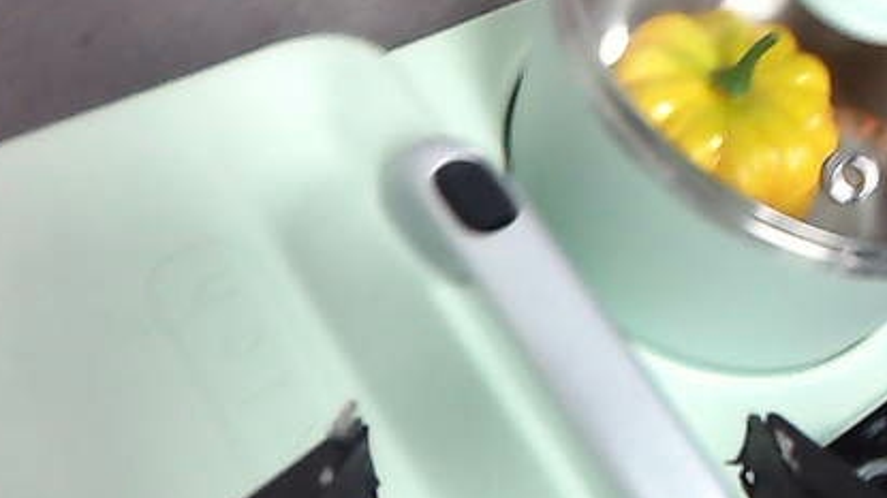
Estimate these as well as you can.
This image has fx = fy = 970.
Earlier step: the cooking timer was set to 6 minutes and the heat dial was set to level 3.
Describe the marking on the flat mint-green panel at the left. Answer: a faint raised or embossed outline
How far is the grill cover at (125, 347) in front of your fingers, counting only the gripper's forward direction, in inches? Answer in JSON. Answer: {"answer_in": 4.4}
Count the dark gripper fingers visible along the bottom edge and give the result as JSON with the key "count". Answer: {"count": 2}
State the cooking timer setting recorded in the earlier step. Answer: 6 minutes
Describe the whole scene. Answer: A mint-green appliance with a flat panel and a pale handle sits on a grayish surface. Beside the handle is a round mint-green pot with a shiny metal rim, holding a yellow, ribbed, pumpkin-like vegetable with a green stem. Dark gripper fingers reach in from the bottom edge, and the picture is somewhat blurry.
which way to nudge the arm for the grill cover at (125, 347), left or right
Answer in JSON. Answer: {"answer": "left"}
